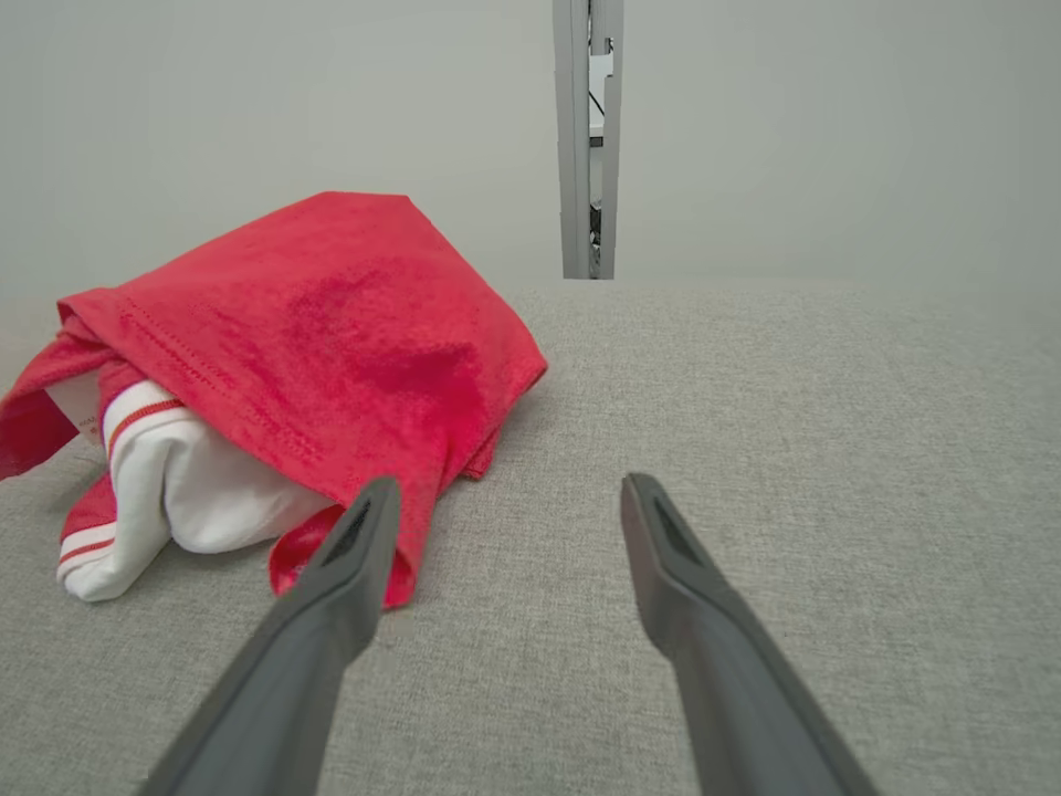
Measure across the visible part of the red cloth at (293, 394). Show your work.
True span: about 13.4 cm
Edge pixels: (116, 289), (447, 485)
Apparent span = sqrt((447 - 116)^2 + (485 - 289)^2) = 385 px
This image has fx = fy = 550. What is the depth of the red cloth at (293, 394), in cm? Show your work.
Depth = focal length * true span / apparent span = 550 * 13.4 / 385 = 19.1 cm
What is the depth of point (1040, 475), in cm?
20.6
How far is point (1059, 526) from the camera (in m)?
0.19
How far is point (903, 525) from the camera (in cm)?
19.1
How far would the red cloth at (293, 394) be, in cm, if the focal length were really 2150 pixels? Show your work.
Depth = focal length * true span / apparent span = 2150 * 13.4 / 385 = 74.8 cm
